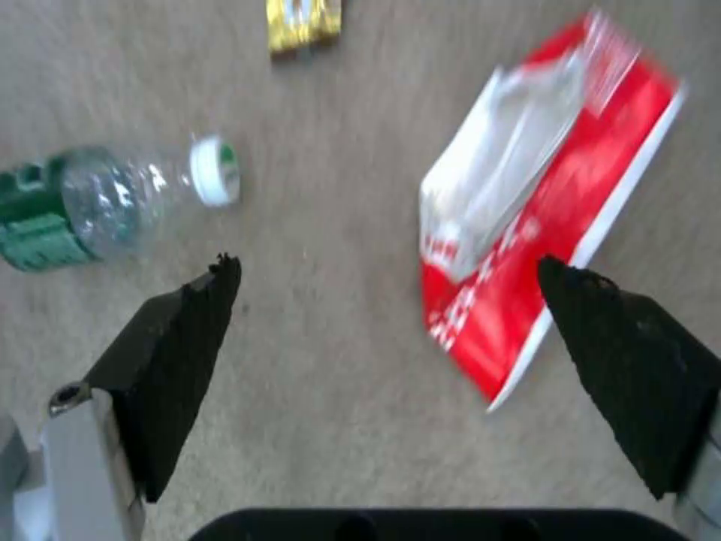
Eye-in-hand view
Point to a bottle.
x=83, y=204
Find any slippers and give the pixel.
Not found
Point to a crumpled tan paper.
Not visible
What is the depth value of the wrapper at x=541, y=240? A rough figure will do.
0.20 m
